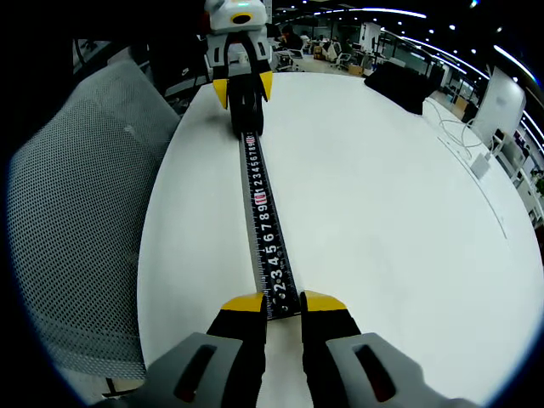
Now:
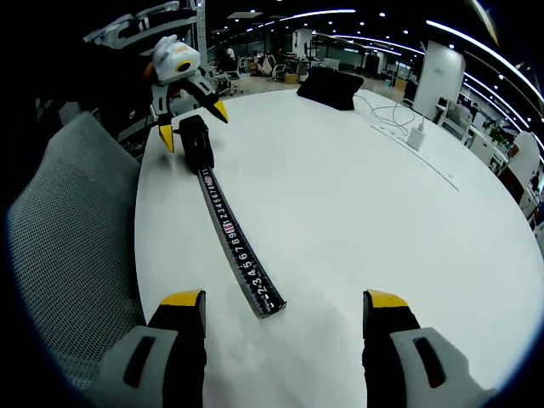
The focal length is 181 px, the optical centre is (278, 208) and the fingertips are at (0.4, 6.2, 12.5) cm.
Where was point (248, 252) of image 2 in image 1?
[276, 234]
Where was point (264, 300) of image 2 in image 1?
[279, 299]
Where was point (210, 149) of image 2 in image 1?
[261, 113]
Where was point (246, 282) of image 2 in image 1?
[263, 272]
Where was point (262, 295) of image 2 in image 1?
[277, 293]
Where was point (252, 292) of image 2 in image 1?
[267, 287]
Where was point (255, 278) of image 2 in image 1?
[275, 269]
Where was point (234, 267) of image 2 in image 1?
[253, 246]
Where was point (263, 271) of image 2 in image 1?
[288, 262]
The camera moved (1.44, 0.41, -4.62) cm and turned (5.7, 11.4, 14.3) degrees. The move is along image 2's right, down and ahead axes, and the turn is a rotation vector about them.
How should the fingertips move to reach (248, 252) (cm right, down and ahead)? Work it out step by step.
Match in image 1: (276, 234)
Lens distortion: small
Without the rotation = (276, 234) rotated by (-5.7, -11.4, -14.3) degrees = (249, 258)
Shift in y = 258 − 252 = 6 px, too small to triangulate
Depth ≈ 17.4 cm
Right of the camera ≈ -3.0 cm
Down from the camera ≈ 4.4 cm
From the fingertips = (right, down, depth) − fingertips = (-3.0, 4.4, 17.4) − (0.4, 6.2, 12.5) = (-3.4, -1.8, 4.9) cm
Between the fingers? no
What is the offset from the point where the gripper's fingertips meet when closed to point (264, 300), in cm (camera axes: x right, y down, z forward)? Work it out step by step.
Match in image 1: (279, 299)
Lens distortion: too large to triangulate
Depth ≈ 14.1 cm
Right of the camera ≈ -1.2 cm
Down from the camera ≈ 7.9 cm
From the fingertips = (right, down, depth) − fingertips = (-1.2, 7.9, 14.1) − (0.4, 6.2, 12.5) = (-1.6, 1.7, 1.6) cm
Between the fingers? no
